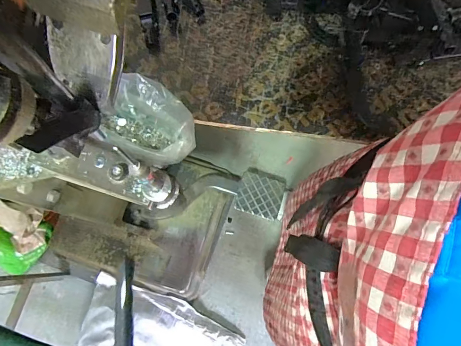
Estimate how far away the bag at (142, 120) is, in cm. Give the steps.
Opposite edges: (104, 108), (189, 154)
Real size ≈ 14.4 cm
Size in pixels = √((189 - 104)² + (154 - 108)²) = 97 px
Focal length ≈ 340 px
Distance from the camera = focal length × real size / size in pixels = 340 × 14.4 / 97 = 50.5 cm
